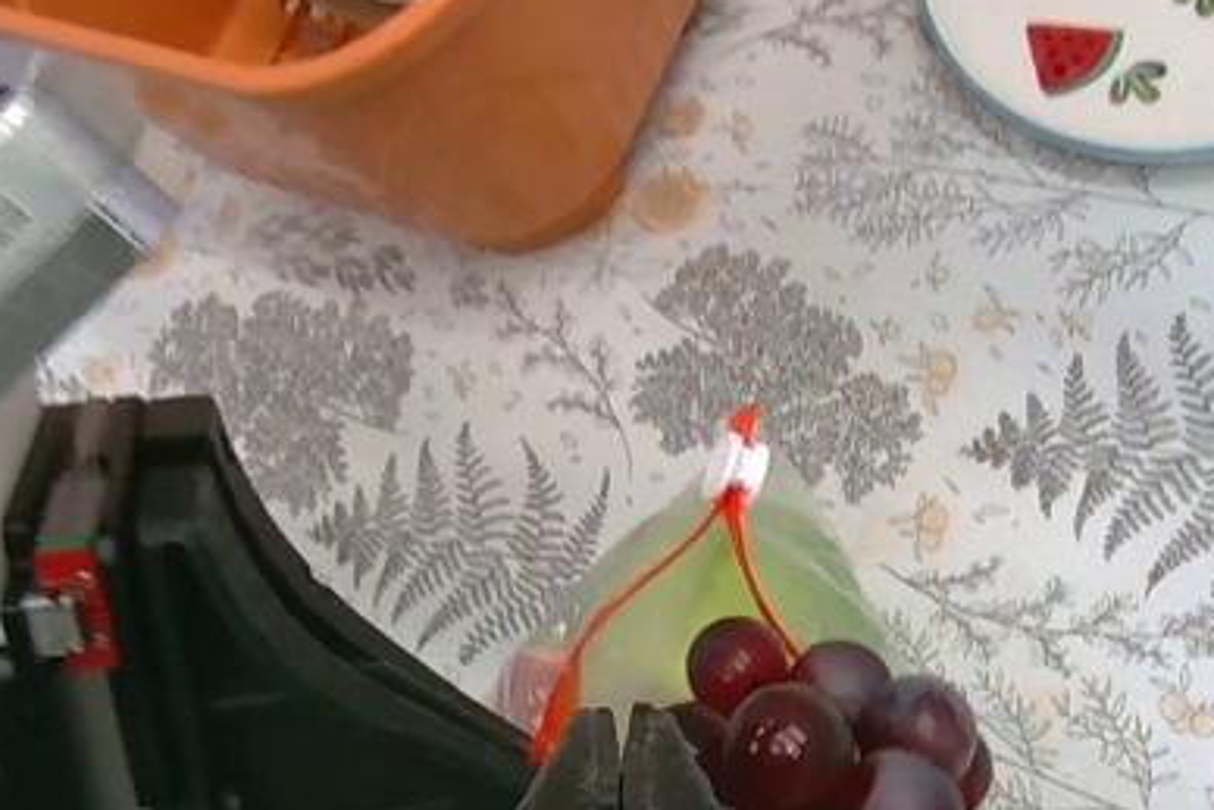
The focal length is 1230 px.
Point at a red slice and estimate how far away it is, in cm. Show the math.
Location: (1068, 51)
Edge pixels: (1034, 59), (1112, 59)
Size in the image = 1112 − 1034 = 78 px
Real size ≈ 2.8 cm
Distance = focal length × real size / size in the image = 1230 × 2.8 / 78 = 44.2 cm
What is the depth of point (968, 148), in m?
0.478
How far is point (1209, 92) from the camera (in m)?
0.441
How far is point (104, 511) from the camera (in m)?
0.182
